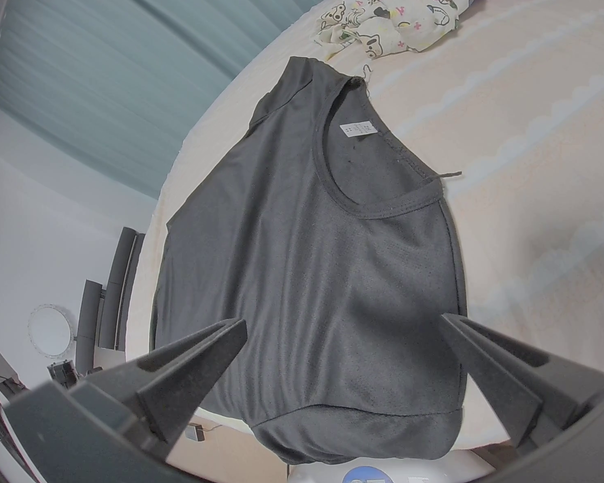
the spot at <291, 390> camera depth: 15 cm
the spot at <426, 266> camera distance: 11 cm
the spot at <180, 122> distance from lens: 154 cm
3D dist the spot at <147, 221> to the spot at <180, 122>: 122 cm
